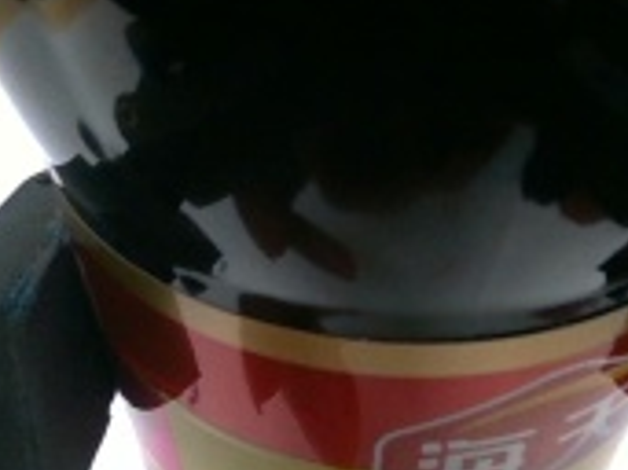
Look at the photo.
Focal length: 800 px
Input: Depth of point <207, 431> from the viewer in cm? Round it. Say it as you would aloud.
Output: Eight centimetres.
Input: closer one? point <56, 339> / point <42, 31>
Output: Point <42, 31>.
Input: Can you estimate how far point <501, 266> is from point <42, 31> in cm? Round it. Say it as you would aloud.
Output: Four centimetres.
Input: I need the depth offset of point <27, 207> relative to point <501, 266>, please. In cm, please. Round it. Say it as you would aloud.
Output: Four centimetres.
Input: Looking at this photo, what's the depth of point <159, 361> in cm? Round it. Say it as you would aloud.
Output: Eight centimetres.
